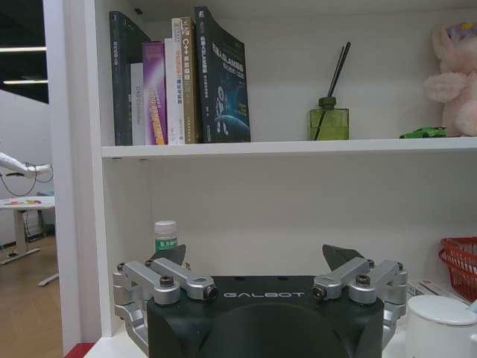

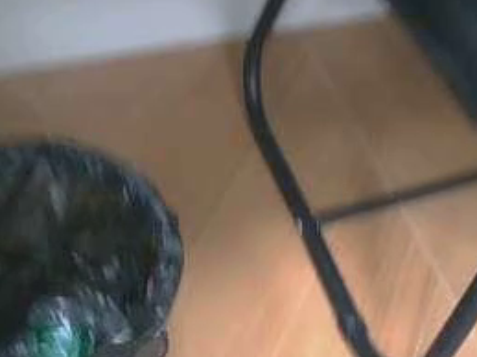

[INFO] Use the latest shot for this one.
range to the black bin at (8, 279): 68 centimetres
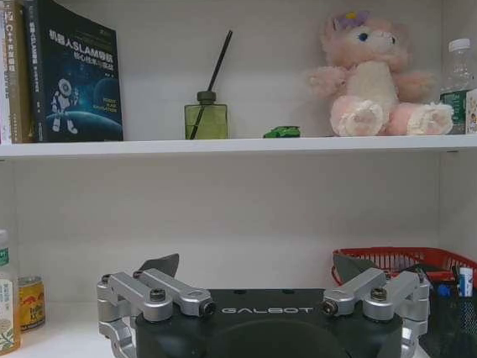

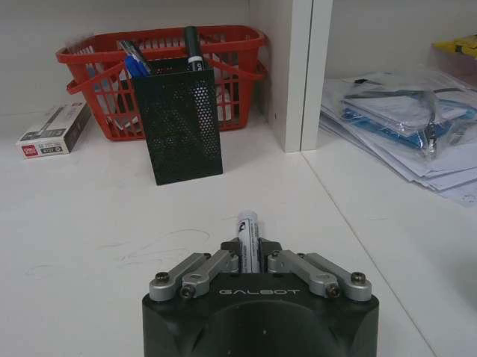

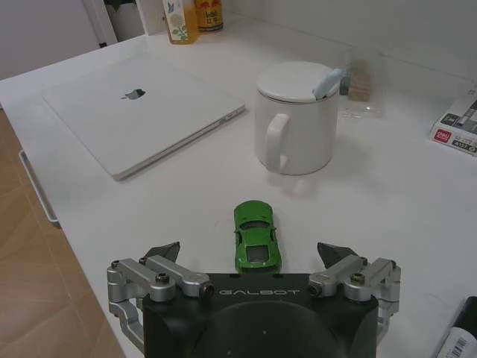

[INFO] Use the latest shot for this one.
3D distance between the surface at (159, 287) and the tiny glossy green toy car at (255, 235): 14 centimetres
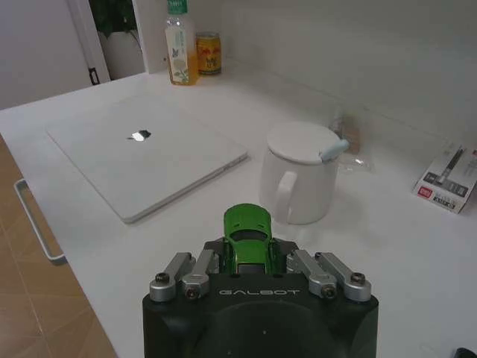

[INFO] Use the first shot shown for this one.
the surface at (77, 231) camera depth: 77 centimetres
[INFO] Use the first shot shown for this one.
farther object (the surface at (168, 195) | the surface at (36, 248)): the surface at (36, 248)
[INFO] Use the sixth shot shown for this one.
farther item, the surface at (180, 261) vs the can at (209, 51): the can at (209, 51)
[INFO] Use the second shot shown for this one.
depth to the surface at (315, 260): 86 centimetres
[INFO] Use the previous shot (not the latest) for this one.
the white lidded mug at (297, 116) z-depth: 27 centimetres
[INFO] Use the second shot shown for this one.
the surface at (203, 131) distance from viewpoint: 98 centimetres
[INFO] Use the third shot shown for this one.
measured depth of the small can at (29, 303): 61 centimetres
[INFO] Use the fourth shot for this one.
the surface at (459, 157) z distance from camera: 30 centimetres
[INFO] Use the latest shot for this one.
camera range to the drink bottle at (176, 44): 61 centimetres
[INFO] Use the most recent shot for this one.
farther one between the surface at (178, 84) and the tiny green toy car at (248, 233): the surface at (178, 84)
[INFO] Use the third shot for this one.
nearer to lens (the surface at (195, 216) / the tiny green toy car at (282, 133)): the tiny green toy car at (282, 133)
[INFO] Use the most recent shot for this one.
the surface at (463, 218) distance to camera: 36 centimetres
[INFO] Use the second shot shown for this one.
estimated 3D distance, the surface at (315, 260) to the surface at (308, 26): 43 centimetres
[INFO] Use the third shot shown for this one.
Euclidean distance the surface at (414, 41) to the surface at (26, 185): 91 centimetres
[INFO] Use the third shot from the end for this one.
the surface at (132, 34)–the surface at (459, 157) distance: 47 centimetres
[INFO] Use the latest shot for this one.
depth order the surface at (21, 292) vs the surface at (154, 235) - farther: the surface at (21, 292)
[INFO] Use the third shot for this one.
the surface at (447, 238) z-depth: 70 centimetres
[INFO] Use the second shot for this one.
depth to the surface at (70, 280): 70 centimetres
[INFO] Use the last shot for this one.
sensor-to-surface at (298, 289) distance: 13 centimetres
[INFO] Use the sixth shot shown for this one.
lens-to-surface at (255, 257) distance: 18 centimetres
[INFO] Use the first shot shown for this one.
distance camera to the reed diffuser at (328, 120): 68 centimetres
